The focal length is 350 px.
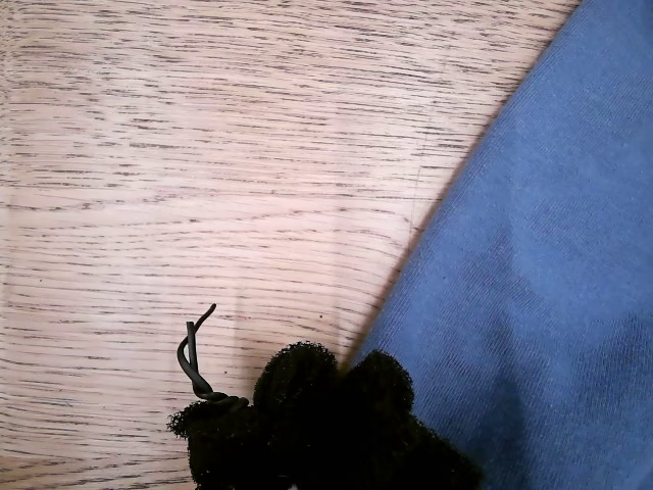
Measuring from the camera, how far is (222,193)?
9.2cm

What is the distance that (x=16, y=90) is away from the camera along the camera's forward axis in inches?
3.43

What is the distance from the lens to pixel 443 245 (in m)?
0.094

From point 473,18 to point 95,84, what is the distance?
105 mm

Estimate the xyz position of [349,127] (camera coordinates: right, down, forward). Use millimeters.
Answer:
(6, -32, 97)

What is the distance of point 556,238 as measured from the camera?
0.099 meters

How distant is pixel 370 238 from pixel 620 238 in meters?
0.073

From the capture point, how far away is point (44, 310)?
0.085 m

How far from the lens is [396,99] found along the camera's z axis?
0.326ft

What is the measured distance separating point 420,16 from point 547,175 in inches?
2.27

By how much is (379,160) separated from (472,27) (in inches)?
1.95

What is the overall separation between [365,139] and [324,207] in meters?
0.022

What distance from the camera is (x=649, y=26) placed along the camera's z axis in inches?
4.30

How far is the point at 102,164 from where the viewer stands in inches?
3.48

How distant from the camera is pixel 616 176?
0.104 meters

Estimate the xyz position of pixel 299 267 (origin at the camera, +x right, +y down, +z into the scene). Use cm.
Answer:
(-0.8, 0.7, 9.3)

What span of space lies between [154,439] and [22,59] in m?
0.100

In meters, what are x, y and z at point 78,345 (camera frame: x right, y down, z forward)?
(-0.060, 0.025, 0.085)
